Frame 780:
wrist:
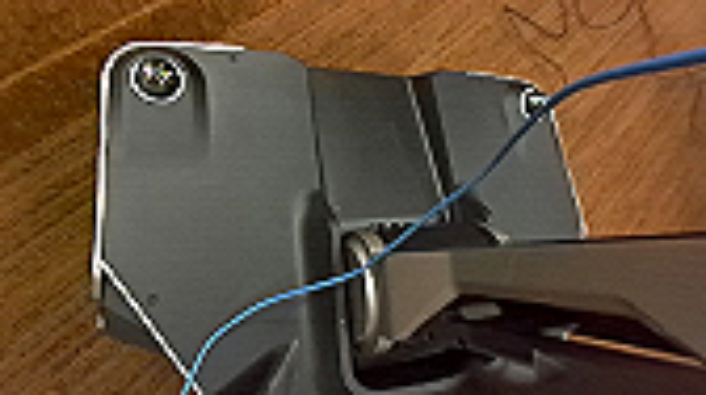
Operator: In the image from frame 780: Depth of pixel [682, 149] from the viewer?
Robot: Roughly 129.0 cm.
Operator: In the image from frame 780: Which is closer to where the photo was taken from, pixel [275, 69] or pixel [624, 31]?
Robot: I'd say pixel [275, 69].
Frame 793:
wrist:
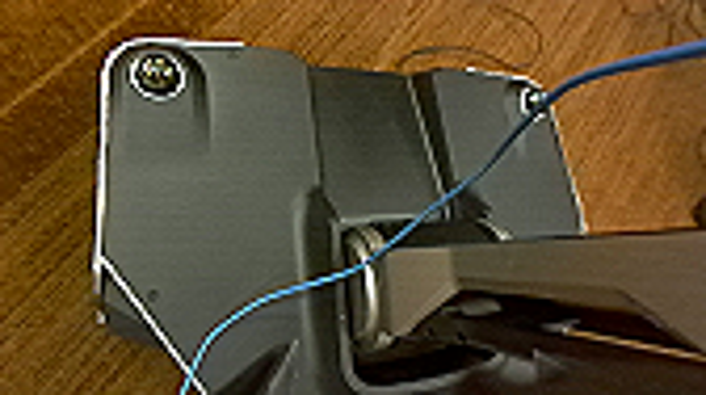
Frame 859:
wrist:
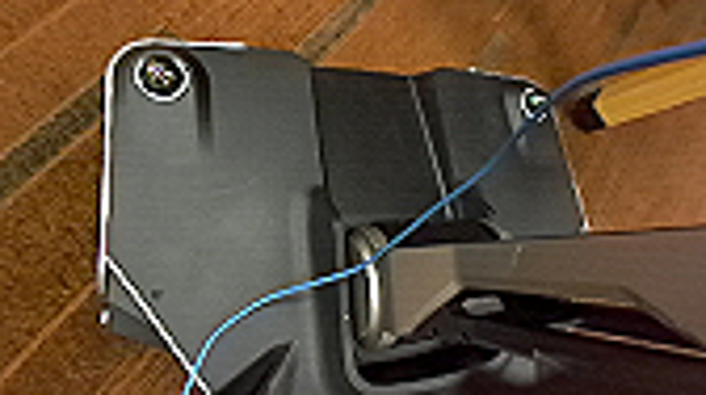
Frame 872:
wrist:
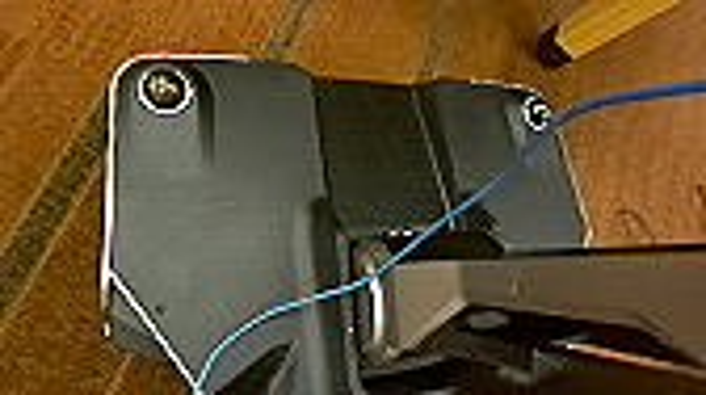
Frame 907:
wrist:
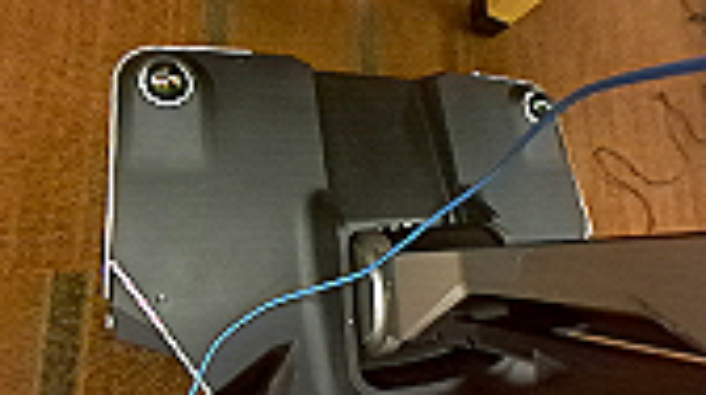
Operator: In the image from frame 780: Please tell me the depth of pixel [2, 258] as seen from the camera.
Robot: 56.9 cm or so.
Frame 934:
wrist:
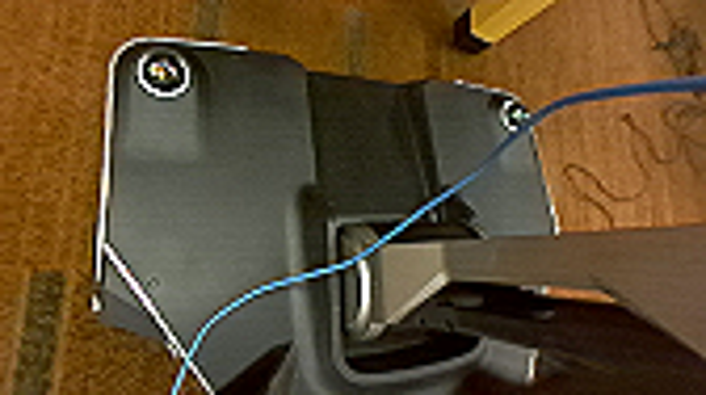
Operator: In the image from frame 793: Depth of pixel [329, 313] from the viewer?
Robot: The camera is 38.4 cm from pixel [329, 313].
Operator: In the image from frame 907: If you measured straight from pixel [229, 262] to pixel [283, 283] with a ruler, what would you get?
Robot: Around 6.0 cm.
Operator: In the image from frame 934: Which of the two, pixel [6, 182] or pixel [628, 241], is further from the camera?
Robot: Pixel [6, 182] is deeper.
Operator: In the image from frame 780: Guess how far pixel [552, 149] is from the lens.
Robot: Somewhere near 62.1 cm.
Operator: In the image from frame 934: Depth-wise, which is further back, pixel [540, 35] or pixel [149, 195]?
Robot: I'd go with pixel [540, 35].
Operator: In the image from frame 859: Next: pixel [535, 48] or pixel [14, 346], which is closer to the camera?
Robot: Pixel [14, 346] is in front.
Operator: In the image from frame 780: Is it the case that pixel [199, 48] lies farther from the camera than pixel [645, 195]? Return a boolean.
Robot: False
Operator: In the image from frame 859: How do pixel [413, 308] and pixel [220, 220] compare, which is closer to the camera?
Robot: Pretty sure it's pixel [413, 308].
